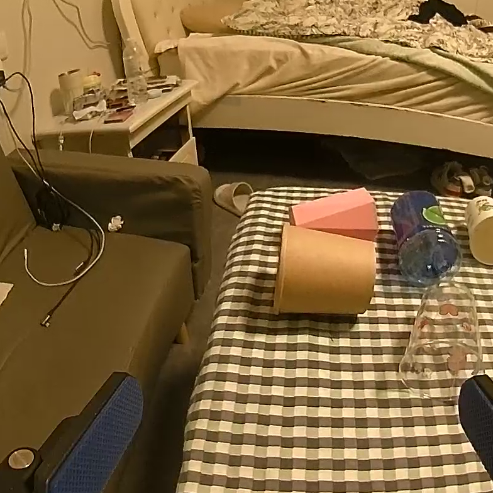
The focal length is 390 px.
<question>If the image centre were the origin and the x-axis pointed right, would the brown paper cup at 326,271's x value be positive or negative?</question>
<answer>positive</answer>
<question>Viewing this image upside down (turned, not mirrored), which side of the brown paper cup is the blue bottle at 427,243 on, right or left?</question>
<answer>left</answer>
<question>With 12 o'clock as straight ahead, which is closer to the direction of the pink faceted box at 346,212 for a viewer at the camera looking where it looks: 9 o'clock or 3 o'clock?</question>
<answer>3 o'clock</answer>
